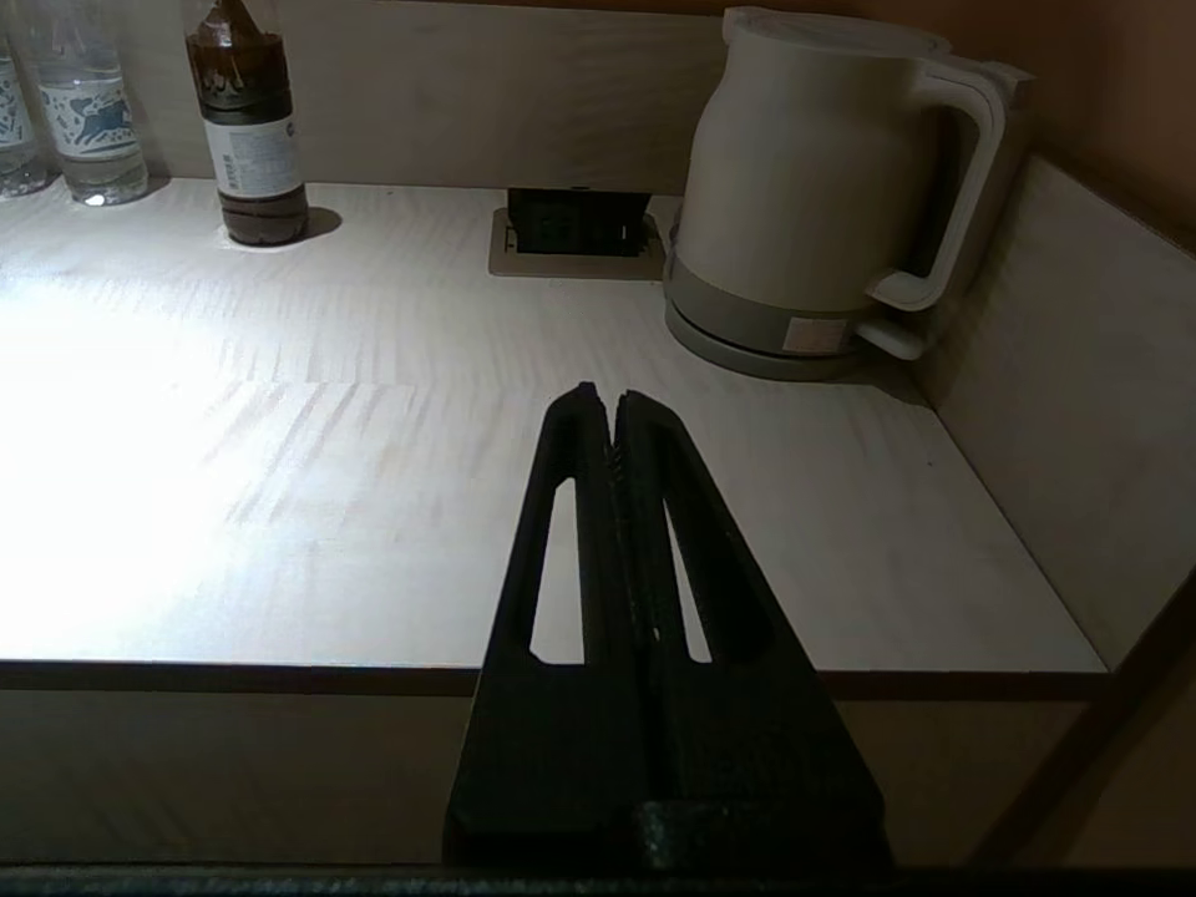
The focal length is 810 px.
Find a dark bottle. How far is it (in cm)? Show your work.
Location: (237, 51)
Edge pixels: (205, 129), (292, 112)
Size in pixels = √((292 - 205)² + (129 - 112)²) = 89 px
Physical size ≈ 6.1 cm
Distance = focal length × physical size / size in pixels = 810 × 6.1 / 89 = 55.5 cm
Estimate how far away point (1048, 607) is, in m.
0.366
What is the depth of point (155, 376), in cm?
47.3
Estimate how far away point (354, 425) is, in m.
0.445
